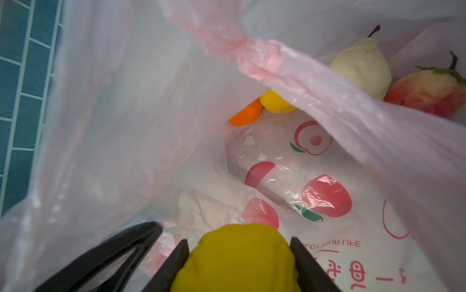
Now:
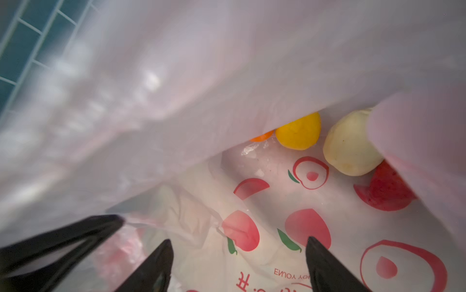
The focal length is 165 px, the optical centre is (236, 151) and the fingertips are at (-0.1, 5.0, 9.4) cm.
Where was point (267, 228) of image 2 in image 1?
[285, 207]
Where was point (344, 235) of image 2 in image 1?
[367, 192]
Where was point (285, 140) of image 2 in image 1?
[274, 106]
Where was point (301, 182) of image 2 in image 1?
[306, 151]
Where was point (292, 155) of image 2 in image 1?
[290, 126]
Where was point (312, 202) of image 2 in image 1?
[323, 167]
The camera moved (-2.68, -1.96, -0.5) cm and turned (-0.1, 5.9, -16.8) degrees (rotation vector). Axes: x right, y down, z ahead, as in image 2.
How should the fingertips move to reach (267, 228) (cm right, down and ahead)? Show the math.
Same point in image 1: (285, 207)
Lens distortion: small
With the camera's turn undone = (285, 207) rotated by (0.1, -5.9, 16.8) degrees = (250, 215)
Shift in x = 250 − 267 = -17 px
Pixels from centre = 250 − 236 = 14 px
Depth = (focal length × move right − pixels from centre × move ahead) ÷ shift = (165 × (-2.68) − 14 × (-0.5)) ÷ (-17) = (-442.2 − (-7)) ÷ (-17) = -435.2 ÷ (-17) = 25.6 cm
Right of the camera ≈ 4.9 cm
Down from the camera ≈ 11.2 cm
From the fingertips = (right, down, depth) − fingertips = (4.9, 11.2, 25.6) − (-0.1, 5.0, 9.4) = (5.0, 6.2, 16.2) cm
Between the fingers? no
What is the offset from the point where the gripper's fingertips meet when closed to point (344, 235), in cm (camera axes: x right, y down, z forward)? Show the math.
Same point in image 1: (367, 192)
Lens distortion: small
With the camera's turn undone = (367, 192) rotated by (0.1, -5.9, 16.8) degrees = (326, 220)
Shift in x = 326 − 344 = -18 px
Pixels from centre = 326 − 236 = 90 px
Depth = (focal length × move right − pixels from centre × move ahead) ÷ shift = (165 × (-2.68) − 90 × (-0.5)) ÷ (-18) = (-442.2 − (-45)) ÷ (-18) = -397.2 ÷ (-18) = 22.1 cm
Right of the camera ≈ 14.6 cm
Down from the camera ≈ 10.5 cm
From the fingertips = (right, down, depth) − fingertips = (14.6, 10.5, 22.1) − (-0.1, 5.0, 9.4) = (14.7, 5.5, 12.7) cm
Between the fingers? no
